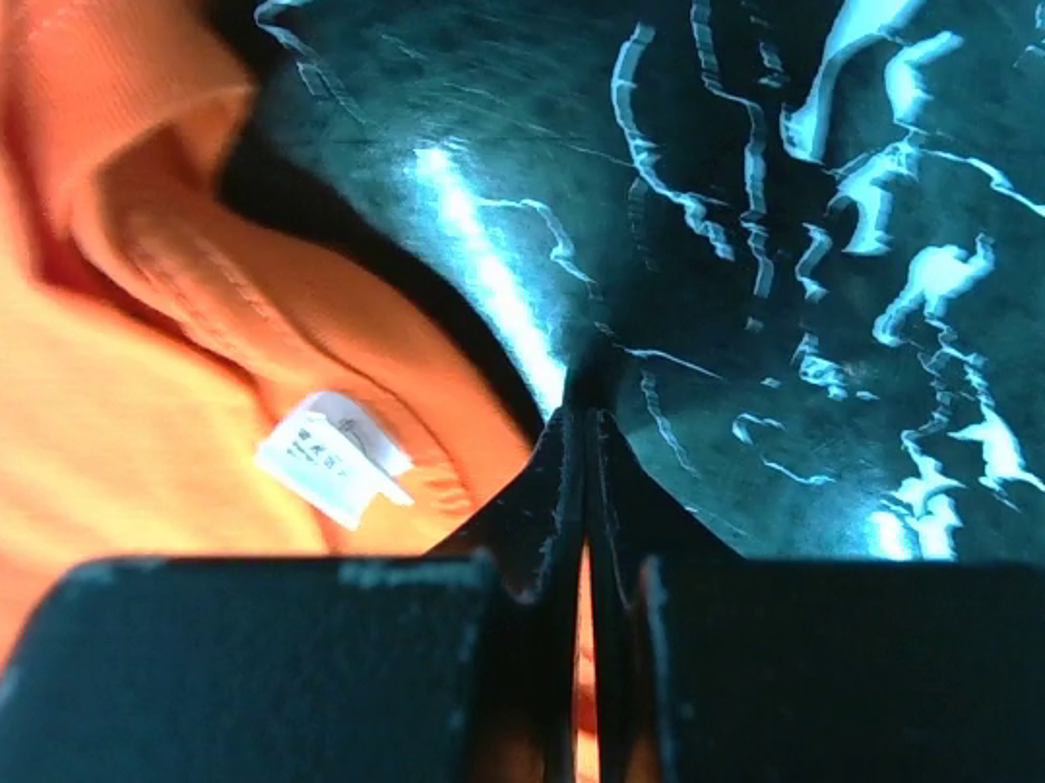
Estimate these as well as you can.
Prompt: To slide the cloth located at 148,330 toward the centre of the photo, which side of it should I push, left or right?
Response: Left

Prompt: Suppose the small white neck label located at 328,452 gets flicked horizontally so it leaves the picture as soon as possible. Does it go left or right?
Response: Left

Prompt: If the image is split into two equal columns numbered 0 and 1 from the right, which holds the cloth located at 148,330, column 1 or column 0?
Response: Column 1

